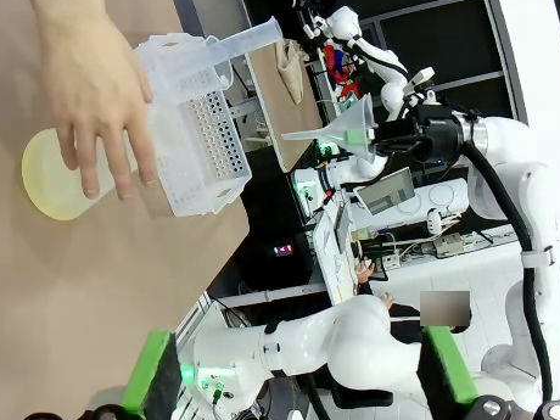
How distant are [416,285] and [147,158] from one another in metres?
4.194

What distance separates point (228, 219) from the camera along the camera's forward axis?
0.880 m

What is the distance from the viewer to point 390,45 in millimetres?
4358

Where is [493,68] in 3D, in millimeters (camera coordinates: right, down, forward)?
(2266, -1523, 4162)

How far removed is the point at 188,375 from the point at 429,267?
4064 millimetres

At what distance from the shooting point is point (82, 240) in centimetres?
48.1

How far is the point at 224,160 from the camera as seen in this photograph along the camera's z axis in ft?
2.785

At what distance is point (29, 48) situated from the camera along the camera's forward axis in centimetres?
44.4

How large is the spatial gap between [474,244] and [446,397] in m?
4.817

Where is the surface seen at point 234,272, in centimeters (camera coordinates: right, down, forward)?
(-30.4, 41.1, 289.4)

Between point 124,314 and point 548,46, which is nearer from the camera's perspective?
point 124,314

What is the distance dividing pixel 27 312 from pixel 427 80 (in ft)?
2.136

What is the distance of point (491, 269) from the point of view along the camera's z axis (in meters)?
4.050

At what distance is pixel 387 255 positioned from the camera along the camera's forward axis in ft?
15.359

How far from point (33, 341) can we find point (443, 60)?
4.702m

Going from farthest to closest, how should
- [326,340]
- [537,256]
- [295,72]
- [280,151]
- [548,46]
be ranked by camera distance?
[548,46]
[295,72]
[280,151]
[326,340]
[537,256]

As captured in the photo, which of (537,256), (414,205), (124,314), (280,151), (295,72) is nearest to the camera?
(124,314)

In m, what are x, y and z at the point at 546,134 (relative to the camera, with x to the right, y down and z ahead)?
(2.815, -0.816, 4.045)

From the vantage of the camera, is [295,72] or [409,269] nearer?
[295,72]

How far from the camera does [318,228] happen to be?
1.961 m

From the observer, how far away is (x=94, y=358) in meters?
0.448

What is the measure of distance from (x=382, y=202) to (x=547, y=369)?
7.089 feet
